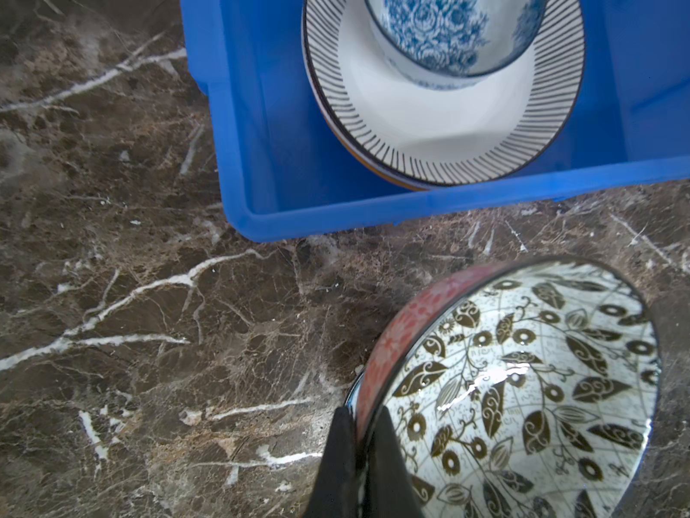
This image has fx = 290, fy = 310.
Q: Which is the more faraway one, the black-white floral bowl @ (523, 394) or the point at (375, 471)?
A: black-white floral bowl @ (523, 394)
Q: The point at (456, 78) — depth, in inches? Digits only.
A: 7.2
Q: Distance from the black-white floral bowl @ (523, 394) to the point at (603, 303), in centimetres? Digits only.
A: 5.8
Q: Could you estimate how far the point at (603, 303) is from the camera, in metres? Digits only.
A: 0.100
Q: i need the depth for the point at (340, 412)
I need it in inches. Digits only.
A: 3.5
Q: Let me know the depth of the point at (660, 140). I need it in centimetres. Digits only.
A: 23.7
